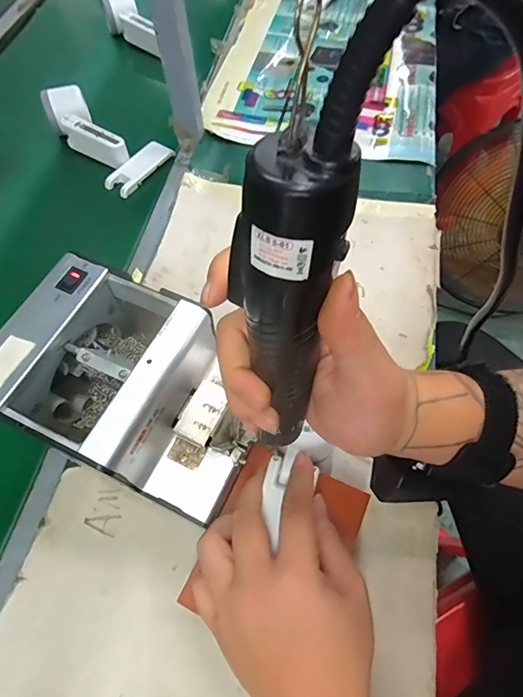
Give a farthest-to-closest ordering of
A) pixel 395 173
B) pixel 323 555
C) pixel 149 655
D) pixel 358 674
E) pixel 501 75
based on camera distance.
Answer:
pixel 501 75
pixel 395 173
pixel 149 655
pixel 323 555
pixel 358 674

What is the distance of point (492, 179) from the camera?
109.9 centimetres

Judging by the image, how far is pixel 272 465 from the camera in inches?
12.96

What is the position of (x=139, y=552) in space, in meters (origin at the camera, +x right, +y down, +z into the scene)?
(-0.102, 0.172, 0.361)

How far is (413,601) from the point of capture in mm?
332

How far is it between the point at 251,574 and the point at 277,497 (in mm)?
61

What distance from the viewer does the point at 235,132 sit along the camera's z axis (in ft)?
2.075

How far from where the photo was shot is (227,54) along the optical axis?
0.759 meters

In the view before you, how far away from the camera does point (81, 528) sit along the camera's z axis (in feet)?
1.194

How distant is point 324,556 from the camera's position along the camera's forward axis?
0.287 metres

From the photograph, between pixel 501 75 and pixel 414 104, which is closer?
pixel 414 104

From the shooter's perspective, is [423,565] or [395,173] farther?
[395,173]

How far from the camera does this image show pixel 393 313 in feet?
1.522

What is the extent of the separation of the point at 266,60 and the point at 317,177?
2.485ft

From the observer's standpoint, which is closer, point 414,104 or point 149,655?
point 149,655

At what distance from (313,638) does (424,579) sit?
137 mm

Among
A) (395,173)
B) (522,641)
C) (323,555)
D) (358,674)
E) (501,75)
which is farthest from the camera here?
(501,75)

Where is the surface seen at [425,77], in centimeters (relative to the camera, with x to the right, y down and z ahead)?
(26.0, -43.0, 68.0)

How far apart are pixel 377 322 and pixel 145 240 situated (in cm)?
29.5

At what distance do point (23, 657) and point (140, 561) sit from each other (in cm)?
10.2

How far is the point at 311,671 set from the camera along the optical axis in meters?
0.237

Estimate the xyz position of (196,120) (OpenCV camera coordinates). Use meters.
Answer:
(-0.087, -0.307, 0.576)

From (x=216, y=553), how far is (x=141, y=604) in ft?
0.358
